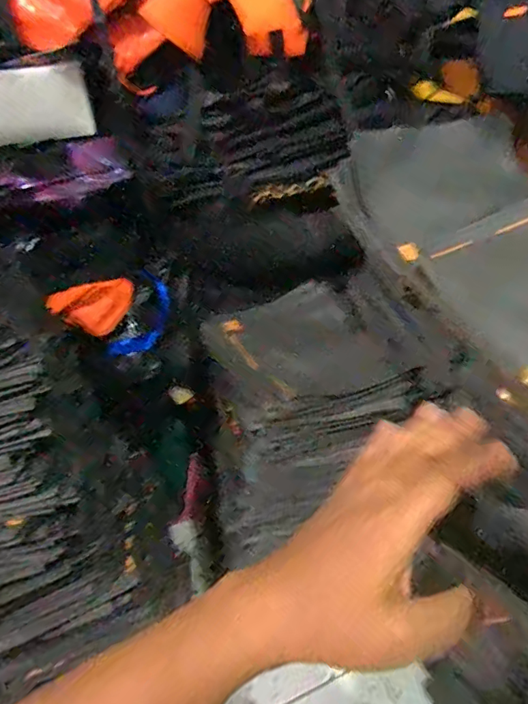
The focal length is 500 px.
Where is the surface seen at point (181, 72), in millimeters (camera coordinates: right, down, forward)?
(-139, -479, 811)

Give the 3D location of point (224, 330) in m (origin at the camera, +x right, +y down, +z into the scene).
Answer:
(-0.074, -0.049, 0.984)

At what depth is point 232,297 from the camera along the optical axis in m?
0.999

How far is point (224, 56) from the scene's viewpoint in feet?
2.582

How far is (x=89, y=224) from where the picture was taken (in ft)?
2.884

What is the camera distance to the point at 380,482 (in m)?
0.291

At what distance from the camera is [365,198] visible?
0.979 meters

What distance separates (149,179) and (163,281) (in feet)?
0.664

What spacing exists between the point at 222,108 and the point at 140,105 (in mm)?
143

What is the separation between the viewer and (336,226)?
3.188 ft

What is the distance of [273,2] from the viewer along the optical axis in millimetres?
743

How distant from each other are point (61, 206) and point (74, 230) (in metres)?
0.047

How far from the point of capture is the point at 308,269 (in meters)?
1.005

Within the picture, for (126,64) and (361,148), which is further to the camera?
(361,148)

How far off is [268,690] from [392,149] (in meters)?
1.097

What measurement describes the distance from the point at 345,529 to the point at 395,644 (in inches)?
2.14

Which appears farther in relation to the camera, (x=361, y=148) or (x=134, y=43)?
(x=361, y=148)

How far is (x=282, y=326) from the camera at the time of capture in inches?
40.79

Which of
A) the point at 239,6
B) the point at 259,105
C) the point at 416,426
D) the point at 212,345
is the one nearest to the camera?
the point at 416,426

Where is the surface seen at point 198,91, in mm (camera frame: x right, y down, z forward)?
(-111, -451, 823)

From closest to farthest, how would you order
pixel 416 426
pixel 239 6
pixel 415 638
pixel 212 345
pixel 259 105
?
pixel 415 638 → pixel 416 426 → pixel 239 6 → pixel 259 105 → pixel 212 345

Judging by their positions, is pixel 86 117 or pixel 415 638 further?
pixel 86 117

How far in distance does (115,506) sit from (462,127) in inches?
37.74
